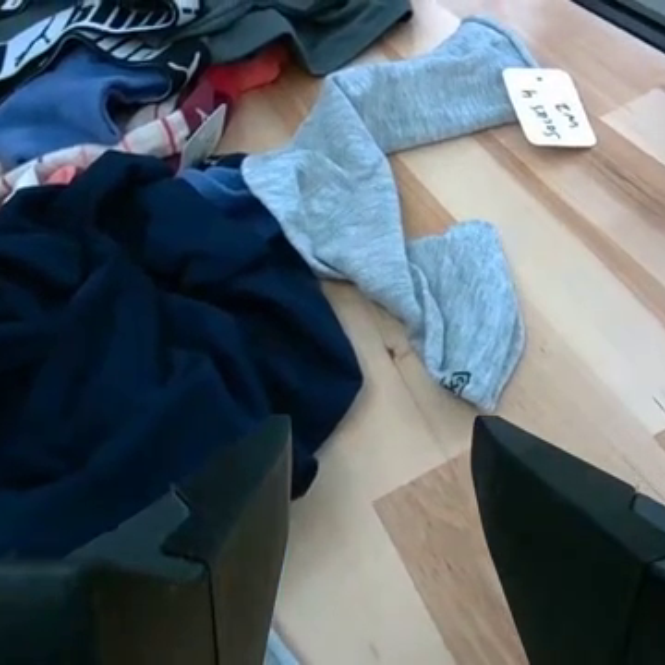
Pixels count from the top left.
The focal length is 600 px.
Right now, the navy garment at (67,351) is 13.4 cm from the gripper tips.
